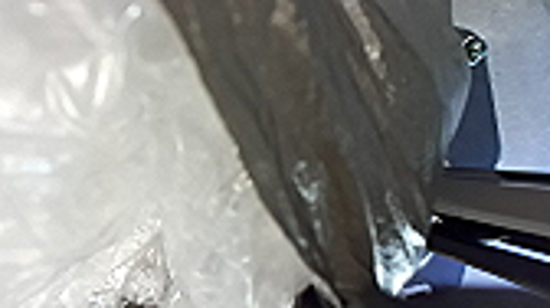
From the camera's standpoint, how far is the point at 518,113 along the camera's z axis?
3.419ft

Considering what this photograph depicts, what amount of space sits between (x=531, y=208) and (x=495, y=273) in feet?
0.177

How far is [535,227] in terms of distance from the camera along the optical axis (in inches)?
8.11

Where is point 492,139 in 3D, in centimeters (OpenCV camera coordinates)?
(42.4, -2.9, 57.7)

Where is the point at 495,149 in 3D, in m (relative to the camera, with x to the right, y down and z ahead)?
(0.428, -0.010, 0.575)

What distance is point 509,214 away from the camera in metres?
0.217

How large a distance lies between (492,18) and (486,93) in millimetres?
626

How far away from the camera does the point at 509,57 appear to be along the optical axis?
102.4cm

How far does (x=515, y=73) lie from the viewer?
103.5 cm

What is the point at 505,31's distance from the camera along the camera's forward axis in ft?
3.341

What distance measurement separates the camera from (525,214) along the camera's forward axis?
0.692 ft

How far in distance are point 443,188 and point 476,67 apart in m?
0.459

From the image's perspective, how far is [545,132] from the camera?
1.084 metres

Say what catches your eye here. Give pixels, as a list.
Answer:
- trash bag (329, 139)
